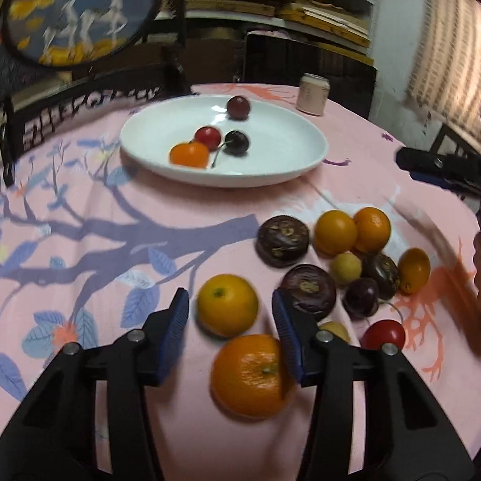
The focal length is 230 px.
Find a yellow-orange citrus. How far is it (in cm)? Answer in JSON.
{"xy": [227, 304], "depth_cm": 11.3}
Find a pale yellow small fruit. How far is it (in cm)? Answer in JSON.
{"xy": [346, 268], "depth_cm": 14.7}
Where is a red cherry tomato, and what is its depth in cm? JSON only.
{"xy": [383, 334], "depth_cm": 10.6}
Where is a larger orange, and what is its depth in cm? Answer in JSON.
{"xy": [250, 376], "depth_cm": 8.6}
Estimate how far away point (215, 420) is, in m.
0.093
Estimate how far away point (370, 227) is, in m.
0.160
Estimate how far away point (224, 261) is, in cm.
16.6
